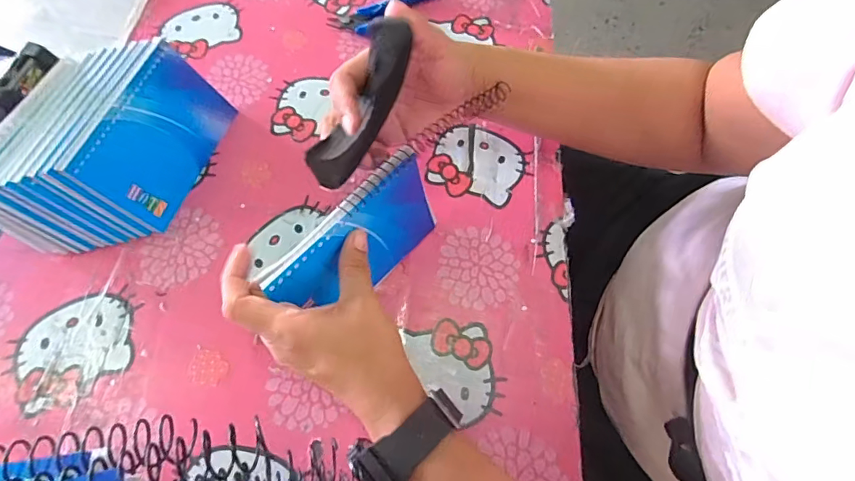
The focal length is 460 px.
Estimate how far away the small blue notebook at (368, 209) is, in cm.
32.0
